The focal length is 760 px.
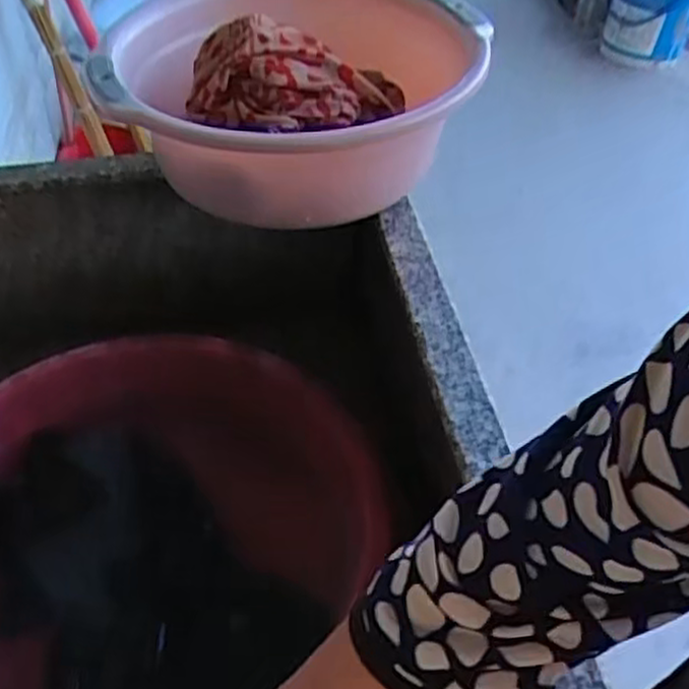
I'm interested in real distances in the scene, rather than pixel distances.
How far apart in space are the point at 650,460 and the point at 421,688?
5.54 inches

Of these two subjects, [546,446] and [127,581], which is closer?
[546,446]

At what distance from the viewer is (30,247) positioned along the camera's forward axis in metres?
0.748

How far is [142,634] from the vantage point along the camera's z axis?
1.791 feet

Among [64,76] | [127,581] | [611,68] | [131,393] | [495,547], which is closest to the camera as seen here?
[495,547]

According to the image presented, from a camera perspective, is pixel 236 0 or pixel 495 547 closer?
pixel 495 547

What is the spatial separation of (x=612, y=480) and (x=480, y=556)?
0.070 metres

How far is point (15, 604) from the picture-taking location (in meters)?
0.564

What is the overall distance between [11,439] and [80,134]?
1.278 metres

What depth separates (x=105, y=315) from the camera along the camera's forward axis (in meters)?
0.828

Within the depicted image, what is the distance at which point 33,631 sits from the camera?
1.807 feet

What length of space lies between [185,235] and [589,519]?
579mm

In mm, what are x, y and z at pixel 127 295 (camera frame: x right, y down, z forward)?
(-236, -53, 818)

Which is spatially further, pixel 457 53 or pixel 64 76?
pixel 64 76

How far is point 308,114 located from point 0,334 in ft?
1.399

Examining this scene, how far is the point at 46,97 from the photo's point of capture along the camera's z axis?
1614 millimetres

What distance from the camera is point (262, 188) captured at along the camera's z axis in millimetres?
581

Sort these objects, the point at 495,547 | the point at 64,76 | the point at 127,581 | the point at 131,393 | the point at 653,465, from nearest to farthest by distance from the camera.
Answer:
the point at 653,465
the point at 495,547
the point at 127,581
the point at 131,393
the point at 64,76

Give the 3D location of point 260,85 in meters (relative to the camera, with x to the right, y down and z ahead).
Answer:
(-0.069, -0.213, 0.631)

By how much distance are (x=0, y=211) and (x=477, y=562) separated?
1.944ft

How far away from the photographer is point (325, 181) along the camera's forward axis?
0.583 meters

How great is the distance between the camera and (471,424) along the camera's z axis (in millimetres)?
511

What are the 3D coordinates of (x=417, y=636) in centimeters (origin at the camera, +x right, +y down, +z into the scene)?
(3.0, 12.3, 32.2)
